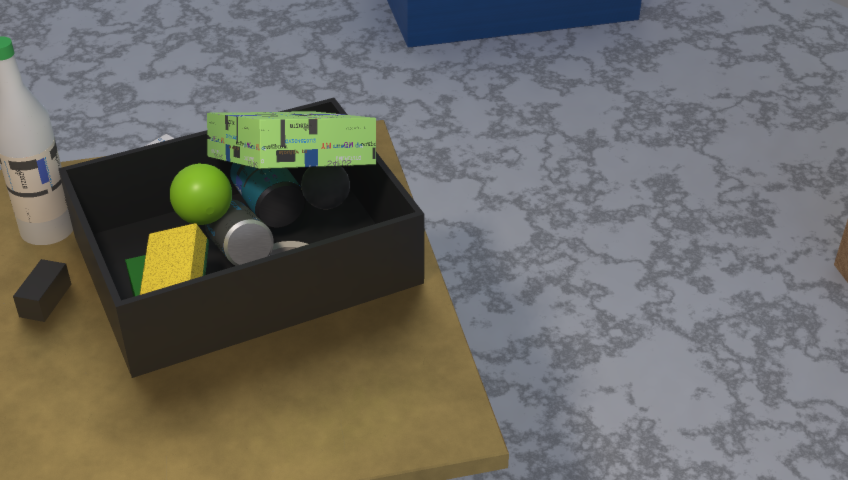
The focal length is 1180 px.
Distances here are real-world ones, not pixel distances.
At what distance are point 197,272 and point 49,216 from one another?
283 mm

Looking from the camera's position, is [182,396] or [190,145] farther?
[190,145]

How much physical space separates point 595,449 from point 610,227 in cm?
65.4

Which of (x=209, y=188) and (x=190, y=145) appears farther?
(x=190, y=145)

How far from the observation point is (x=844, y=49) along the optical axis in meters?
3.267

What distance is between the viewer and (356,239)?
4.846 ft

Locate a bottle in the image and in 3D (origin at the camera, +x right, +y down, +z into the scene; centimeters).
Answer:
(30, 158), at (-51.8, -10.7, 154.7)

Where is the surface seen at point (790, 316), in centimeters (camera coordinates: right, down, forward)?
(76.3, 15.9, 244.7)

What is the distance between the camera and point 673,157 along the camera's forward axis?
2.874m

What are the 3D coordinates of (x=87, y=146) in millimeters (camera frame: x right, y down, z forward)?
(-830, -230, 2899)

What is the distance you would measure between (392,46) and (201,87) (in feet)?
1.782

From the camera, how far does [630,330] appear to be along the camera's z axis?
7.916ft

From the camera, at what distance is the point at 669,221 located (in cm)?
268.4

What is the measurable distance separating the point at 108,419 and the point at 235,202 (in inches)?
14.00

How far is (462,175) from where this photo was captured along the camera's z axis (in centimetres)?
281.5

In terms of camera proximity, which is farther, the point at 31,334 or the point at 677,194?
the point at 677,194

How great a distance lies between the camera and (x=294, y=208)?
5.295 ft

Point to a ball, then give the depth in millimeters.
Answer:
(325, 186), 1568 millimeters

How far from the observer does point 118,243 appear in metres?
1.638
